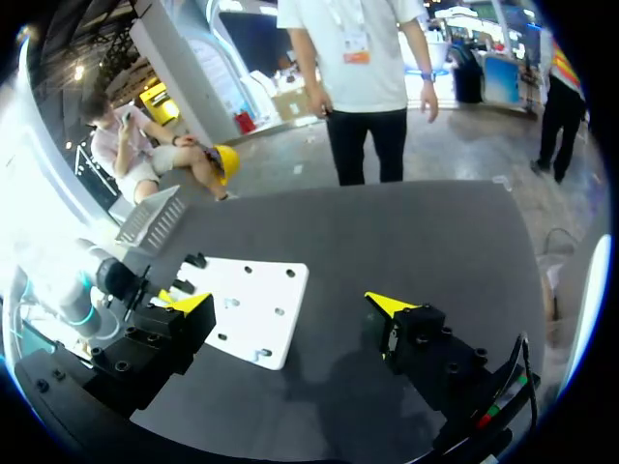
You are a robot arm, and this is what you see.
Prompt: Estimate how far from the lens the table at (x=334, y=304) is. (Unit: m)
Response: 0.251 meters

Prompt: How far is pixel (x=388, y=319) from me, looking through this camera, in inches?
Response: 3.1 inches

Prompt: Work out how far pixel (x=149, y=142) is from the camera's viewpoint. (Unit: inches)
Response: 37.1 inches

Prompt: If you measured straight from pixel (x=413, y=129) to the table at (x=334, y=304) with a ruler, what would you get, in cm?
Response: 218.1 centimeters

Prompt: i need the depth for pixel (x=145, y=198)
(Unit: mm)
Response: 674 millimeters

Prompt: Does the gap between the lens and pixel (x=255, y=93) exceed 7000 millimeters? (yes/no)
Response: no

